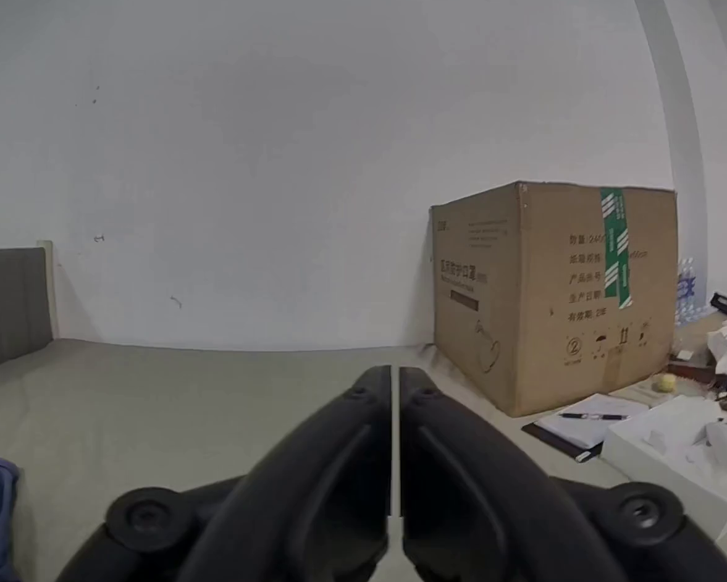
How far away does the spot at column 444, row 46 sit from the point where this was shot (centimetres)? 112.4 centimetres
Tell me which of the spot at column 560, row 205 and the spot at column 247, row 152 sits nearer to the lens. the spot at column 560, row 205
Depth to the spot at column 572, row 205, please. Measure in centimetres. 62.7 centimetres
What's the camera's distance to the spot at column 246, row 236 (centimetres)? 115.9 centimetres
